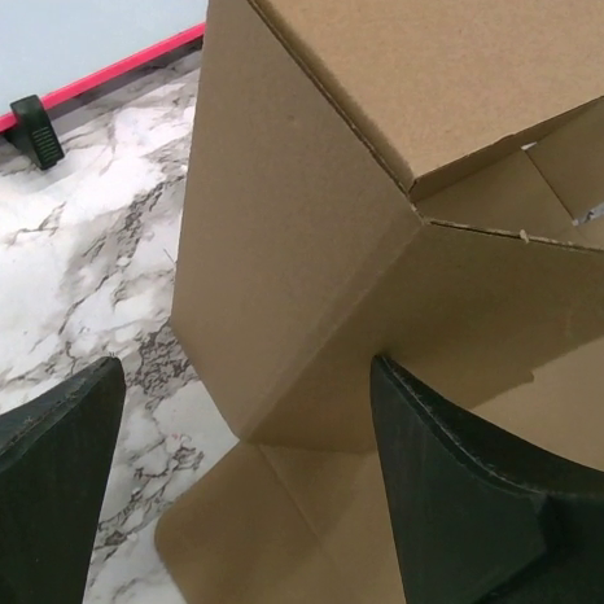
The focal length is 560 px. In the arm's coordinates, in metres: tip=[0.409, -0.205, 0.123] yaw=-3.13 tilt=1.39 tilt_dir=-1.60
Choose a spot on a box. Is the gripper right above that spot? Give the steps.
Box: at (383, 240)
Spot straight below the gripper: (202, 463)
Gap right in the image ~ 0.014 m
Gap up in the image ~ 0.001 m
Image right, in the arm's axes = (cos(yaw), sin(yaw)) = (cos(-3.13), sin(-3.13)) = (-1.000, -0.012)
Image up, in the arm's axes = (-sin(yaw), cos(yaw)) = (0.012, -1.000)
Move = gap right * image right + gap up * image up = 0.014 * (-1.000, -0.012) + 0.001 * (0.012, -1.000) = (-0.014, -0.001) m
Goal = tip + move = (0.409, -0.205) + (-0.014, -0.001) = (0.395, -0.206) m
Distance to move = sqrt((-0.014)**2 + (-0.001)**2) = 0.014 m
Lined up (within 0.02 m)? 0.014 < 0.02, so yes
